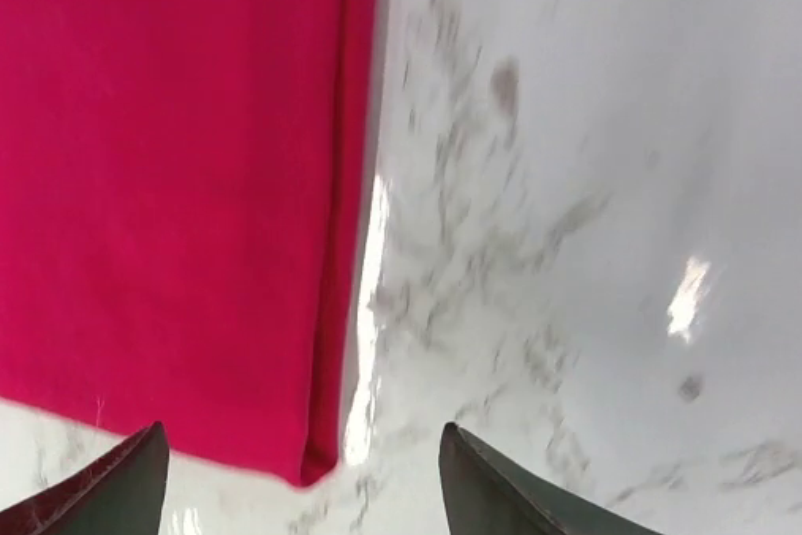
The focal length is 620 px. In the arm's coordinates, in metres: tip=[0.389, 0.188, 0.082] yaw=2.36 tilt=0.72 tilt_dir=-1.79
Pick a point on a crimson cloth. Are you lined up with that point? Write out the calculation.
Crimson cloth: at (108, 166)
Going straight down, the gripper lands at: (387, 372)
Gap right in the picture ≈ -0.098 m
Gap up in the picture ≈ 0.066 m
Picture right, in the arm's axes = (cos(yaw), sin(yaw)) = (cos(2.36), sin(2.36)) = (-0.710, 0.704)
Picture up, in the arm's axes = (-sin(yaw), cos(yaw)) = (-0.704, -0.710)
Move = gap right · picture right + gap up · picture up = -0.098 · (-0.710, 0.704) + 0.066 · (-0.704, -0.710) = (0.023, -0.116) m
Target = tip + move = (0.389, 0.188) + (0.023, -0.116) = (0.412, 0.072) m
Distance to move = √(0.023² + (-0.116)²) = 0.118 m
Lined up (within 0.02 m)? 0.118 ≥ 0.02, so no
